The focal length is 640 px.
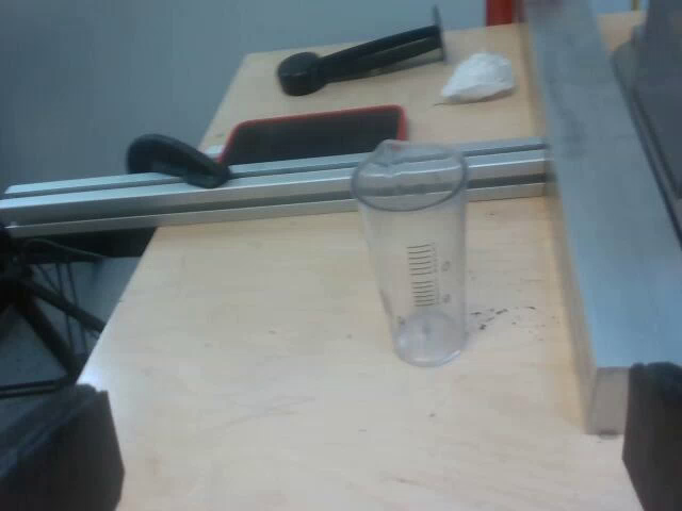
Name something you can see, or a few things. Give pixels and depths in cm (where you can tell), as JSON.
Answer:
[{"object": "black clamp handle", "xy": [176, 160], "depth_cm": 46.3}, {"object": "pale wooden bench", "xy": [266, 352], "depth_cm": 37.4}, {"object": "aluminium rail", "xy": [256, 192], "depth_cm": 45.4}, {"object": "crumpled white cloth", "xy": [481, 77], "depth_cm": 51.5}, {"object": "clear measuring glass", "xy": [412, 266]}, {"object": "grey metal panel", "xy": [597, 201], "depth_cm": 34.5}]

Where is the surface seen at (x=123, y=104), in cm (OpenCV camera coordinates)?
(-39.2, -28.9, 112.5)

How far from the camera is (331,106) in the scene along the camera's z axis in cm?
56.2

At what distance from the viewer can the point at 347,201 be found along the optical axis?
1.480ft

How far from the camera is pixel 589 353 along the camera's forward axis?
0.283 meters

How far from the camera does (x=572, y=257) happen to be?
322 millimetres

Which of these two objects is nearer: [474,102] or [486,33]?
[474,102]

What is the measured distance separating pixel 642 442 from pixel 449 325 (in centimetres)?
21.8

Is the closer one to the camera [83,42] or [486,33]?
[486,33]

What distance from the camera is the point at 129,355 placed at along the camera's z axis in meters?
0.391

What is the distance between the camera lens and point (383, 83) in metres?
0.576

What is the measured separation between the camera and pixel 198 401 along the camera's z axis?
0.356m

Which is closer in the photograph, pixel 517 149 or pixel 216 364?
pixel 216 364

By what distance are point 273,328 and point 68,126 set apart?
38.25 inches

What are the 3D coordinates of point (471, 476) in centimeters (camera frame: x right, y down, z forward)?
(5.6, 9.4, 29.8)

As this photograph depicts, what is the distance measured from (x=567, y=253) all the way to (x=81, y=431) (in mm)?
278

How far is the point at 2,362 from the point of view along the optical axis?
4.454 feet

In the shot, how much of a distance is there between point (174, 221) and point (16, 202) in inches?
4.97
